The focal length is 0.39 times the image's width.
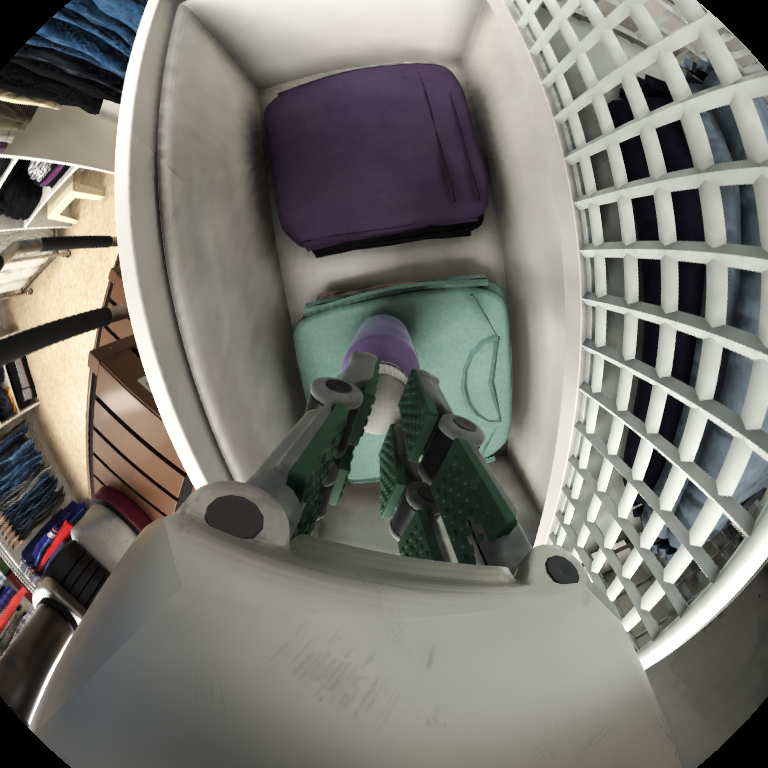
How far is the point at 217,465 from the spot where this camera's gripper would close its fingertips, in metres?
0.137

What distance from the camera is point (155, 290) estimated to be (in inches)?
5.41

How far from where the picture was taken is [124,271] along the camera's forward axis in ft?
0.391

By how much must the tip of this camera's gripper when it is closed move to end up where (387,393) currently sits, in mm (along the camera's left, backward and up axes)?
(-4, -17, 14)

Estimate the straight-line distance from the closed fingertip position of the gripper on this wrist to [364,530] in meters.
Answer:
0.263

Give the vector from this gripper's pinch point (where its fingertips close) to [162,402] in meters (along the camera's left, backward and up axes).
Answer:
(0.134, -0.021, 0.007)

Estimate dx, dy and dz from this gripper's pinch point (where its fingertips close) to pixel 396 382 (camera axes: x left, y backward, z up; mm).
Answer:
(-8, -15, 19)

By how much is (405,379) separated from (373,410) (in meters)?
0.024

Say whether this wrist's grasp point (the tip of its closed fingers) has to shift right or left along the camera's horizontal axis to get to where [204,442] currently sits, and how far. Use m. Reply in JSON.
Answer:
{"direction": "left", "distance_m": 0.120}

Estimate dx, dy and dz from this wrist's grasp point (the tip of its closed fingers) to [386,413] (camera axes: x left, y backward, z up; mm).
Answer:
(-3, -21, 4)

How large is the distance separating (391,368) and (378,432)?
0.110 feet

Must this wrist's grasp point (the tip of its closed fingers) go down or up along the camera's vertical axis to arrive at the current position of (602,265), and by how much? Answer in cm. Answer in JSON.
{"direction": "up", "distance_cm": 7.3}

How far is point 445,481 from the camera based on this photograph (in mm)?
82

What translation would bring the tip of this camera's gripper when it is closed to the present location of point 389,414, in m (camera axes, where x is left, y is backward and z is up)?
(-0.005, -0.021, 0.003)

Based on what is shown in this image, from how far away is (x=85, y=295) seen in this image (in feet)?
3.405

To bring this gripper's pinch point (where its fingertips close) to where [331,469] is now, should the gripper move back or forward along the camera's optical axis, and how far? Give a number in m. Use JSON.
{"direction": "back", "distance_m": 0.030}

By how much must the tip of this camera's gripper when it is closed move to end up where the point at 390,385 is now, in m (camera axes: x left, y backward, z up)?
(-0.005, -0.016, 0.018)

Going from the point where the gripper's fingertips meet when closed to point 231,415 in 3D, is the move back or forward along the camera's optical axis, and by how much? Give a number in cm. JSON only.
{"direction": "forward", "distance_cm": 7.3}

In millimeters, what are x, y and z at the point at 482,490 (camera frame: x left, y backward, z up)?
(-23, -64, -25)
